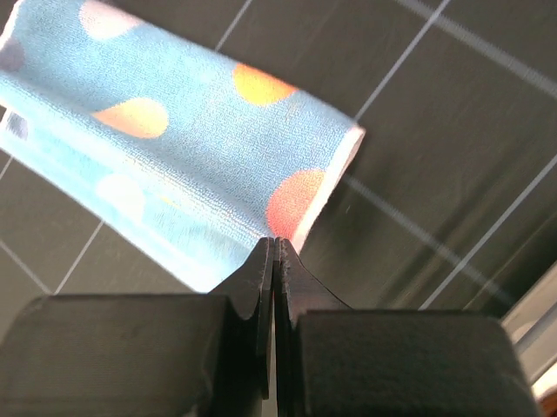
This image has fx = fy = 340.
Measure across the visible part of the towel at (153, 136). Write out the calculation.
Actual size ≈ 14.7 cm
Opposite edges: (107, 222), (203, 47)
Size in pixels = √((203 - 107)² + (222 - 47)²) = 200 px
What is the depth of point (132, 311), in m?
0.03
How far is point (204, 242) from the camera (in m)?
0.24
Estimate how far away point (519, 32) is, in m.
0.19
